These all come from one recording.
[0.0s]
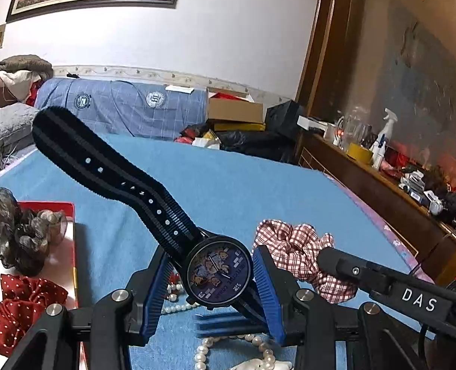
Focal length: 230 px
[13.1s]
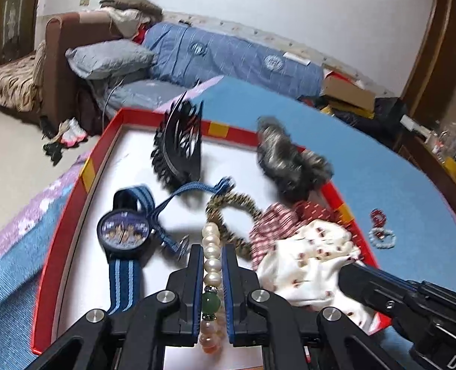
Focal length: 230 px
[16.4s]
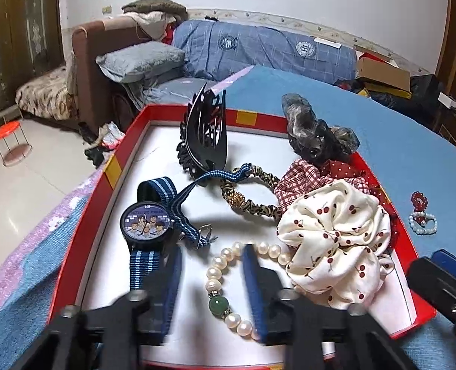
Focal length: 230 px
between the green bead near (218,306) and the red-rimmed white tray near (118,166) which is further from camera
The red-rimmed white tray
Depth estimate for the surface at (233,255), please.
Roughly 0.153 metres
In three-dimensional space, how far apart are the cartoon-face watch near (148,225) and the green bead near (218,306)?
Roughly 0.072 metres
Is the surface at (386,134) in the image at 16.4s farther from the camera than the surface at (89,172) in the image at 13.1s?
Yes
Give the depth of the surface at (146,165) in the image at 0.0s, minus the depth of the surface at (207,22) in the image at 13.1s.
-1.141 metres
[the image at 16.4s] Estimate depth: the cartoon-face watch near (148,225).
Roughly 0.150 metres
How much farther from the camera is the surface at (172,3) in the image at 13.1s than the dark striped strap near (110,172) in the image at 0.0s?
1.481 metres
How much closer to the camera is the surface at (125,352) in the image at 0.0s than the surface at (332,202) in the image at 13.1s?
0.210 metres
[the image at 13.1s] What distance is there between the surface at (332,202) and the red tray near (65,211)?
Roughly 0.270 metres
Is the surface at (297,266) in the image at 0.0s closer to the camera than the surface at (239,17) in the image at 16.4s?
Yes
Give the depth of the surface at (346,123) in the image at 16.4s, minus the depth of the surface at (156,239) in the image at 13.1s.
0.237 metres
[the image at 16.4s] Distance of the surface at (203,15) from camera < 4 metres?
Yes
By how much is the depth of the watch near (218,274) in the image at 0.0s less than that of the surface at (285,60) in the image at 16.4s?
1.312 metres
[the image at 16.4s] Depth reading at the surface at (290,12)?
Roughly 1.414 metres
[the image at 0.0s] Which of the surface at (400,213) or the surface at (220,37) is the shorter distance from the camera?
The surface at (400,213)
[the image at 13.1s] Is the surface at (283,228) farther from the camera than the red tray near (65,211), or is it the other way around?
The surface at (283,228)
